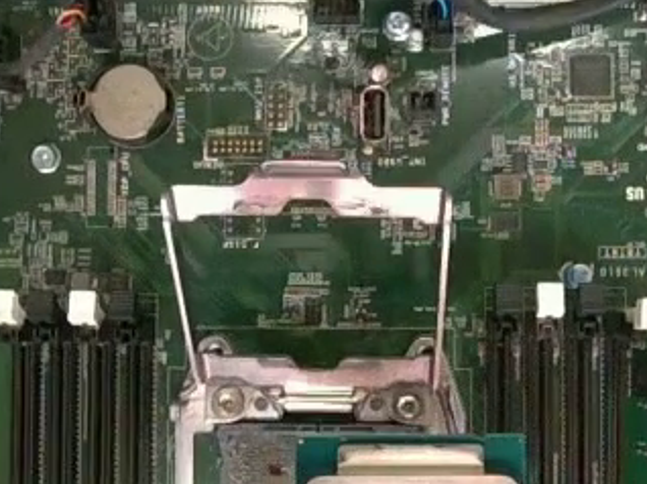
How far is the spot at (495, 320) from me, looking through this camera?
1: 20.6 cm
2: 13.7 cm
1
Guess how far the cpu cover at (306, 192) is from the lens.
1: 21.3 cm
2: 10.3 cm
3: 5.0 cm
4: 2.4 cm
1
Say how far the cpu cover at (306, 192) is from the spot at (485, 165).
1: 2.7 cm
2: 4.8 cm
2
